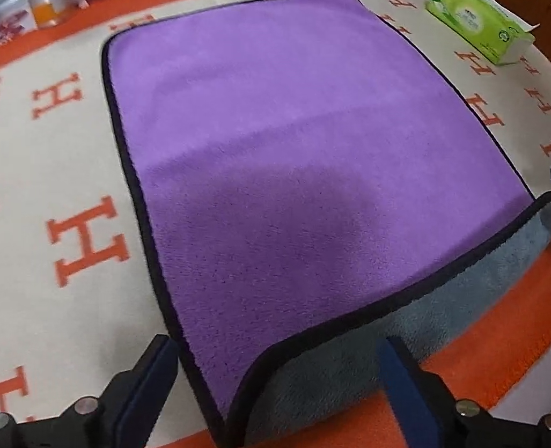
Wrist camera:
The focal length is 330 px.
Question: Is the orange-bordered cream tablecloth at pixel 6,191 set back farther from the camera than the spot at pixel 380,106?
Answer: No.

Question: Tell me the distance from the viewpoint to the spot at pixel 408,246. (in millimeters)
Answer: 184

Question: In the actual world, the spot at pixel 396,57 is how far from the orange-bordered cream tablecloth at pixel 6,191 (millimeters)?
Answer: 346

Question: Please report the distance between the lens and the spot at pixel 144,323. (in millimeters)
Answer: 151

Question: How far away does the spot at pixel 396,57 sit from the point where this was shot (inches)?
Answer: 10.8

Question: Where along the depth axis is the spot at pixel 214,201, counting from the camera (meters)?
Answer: 0.181

